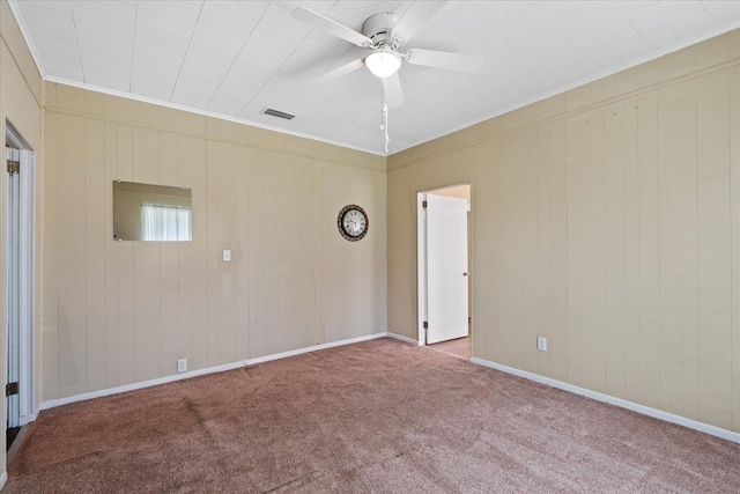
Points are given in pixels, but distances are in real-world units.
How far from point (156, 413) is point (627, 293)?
12.3 feet

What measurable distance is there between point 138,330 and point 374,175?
3.33m

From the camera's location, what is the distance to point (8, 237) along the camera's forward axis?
246 cm

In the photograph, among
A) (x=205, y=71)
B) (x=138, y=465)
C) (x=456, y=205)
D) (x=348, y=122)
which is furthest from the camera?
(x=456, y=205)

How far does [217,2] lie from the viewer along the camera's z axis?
2016 millimetres

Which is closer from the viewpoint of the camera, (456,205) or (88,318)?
(88,318)

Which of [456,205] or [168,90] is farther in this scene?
[456,205]

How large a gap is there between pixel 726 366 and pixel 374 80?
3.18 m

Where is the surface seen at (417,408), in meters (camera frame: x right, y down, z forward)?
(0.37, 1.26, 2.77)

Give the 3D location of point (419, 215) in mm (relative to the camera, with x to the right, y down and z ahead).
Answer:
(645, -410, 4664)

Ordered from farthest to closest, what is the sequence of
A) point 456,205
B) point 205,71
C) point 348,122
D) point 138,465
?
point 456,205
point 348,122
point 205,71
point 138,465

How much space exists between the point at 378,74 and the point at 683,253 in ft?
7.95

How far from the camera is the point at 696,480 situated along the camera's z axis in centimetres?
189

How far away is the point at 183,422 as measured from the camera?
8.44 feet

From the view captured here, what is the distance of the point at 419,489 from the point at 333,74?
8.16 feet

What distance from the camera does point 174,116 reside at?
11.2 feet

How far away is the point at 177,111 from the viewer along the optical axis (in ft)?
11.3

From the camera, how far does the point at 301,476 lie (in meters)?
1.96

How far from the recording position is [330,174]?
4566 mm

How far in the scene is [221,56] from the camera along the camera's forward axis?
2557 mm

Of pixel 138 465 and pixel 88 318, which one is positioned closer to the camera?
pixel 138 465

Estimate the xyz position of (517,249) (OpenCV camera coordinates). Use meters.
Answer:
(1.45, 0.02, 3.51)

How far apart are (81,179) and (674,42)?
462 cm
